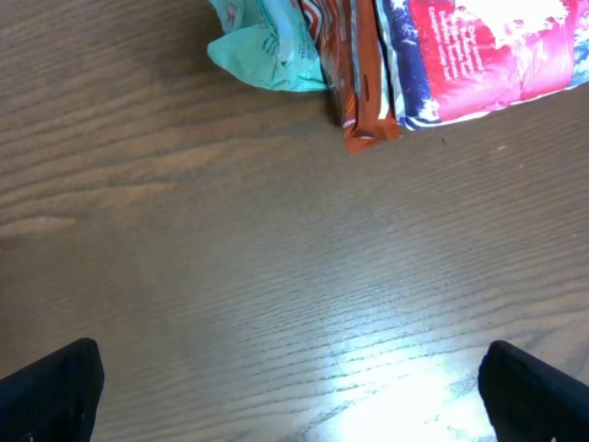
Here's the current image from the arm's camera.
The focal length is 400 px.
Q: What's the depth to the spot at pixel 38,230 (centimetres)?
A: 27.6 centimetres
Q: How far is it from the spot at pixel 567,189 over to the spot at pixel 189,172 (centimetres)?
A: 25.2 centimetres
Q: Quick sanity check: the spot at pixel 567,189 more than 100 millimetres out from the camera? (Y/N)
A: Y
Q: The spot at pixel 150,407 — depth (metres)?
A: 0.281 metres
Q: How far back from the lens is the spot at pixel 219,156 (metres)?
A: 0.269 metres
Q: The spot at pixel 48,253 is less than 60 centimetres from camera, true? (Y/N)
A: Y
